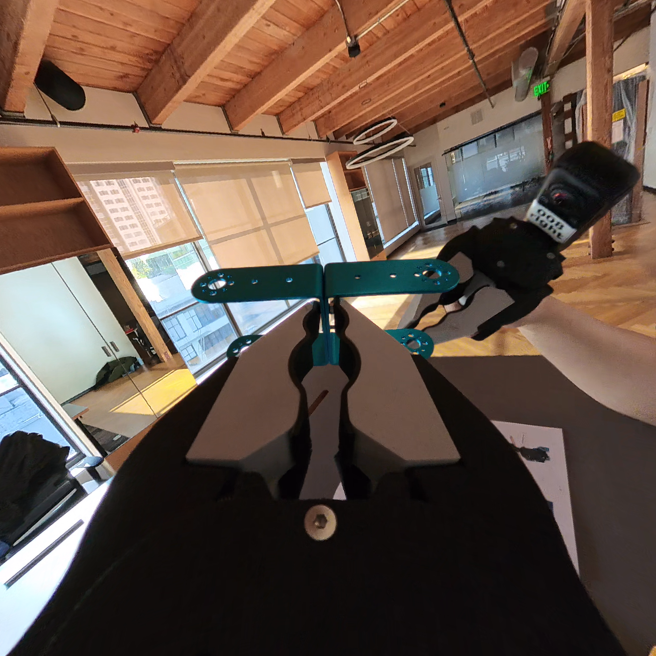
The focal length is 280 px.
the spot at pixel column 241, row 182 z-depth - 4215 mm.
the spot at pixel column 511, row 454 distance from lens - 65 mm.
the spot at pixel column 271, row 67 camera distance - 3355 mm.
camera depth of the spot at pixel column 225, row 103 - 3857 mm.
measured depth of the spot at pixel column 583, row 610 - 43 mm.
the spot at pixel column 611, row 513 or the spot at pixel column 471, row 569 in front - The spot at pixel column 471, row 569.
